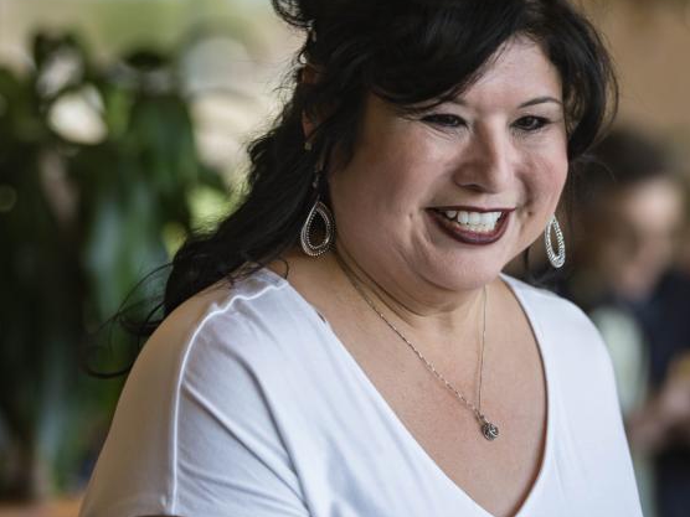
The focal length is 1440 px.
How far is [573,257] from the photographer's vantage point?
2738mm

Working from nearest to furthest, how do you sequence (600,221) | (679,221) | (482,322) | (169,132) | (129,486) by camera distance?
(129,486), (482,322), (169,132), (600,221), (679,221)

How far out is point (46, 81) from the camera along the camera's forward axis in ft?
7.73

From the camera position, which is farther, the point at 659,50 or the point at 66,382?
the point at 659,50

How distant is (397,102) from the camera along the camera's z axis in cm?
125

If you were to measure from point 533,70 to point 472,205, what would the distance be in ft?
0.44

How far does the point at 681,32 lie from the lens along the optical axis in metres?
3.99

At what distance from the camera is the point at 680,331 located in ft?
9.00

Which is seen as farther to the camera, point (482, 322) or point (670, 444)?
point (670, 444)

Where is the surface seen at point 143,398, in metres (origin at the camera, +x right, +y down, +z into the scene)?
(-0.17, 0.12, 1.22)

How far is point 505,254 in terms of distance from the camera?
134cm

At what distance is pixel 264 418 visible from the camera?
3.96 ft

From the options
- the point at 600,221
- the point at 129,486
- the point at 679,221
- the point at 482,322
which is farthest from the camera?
the point at 679,221

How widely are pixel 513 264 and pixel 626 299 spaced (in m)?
0.56

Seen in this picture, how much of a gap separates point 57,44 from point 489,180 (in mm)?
1239

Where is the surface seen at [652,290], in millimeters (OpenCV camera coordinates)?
(596, 63, 2769)

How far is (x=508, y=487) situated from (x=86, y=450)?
1.31 meters

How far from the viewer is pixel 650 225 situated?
2.67 metres

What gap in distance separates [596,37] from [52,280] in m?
1.15

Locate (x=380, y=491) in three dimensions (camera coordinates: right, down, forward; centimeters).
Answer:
(3, 20, 124)

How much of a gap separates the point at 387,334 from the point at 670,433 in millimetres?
1359

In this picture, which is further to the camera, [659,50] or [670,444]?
[659,50]

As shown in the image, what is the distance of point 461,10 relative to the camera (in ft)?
4.06
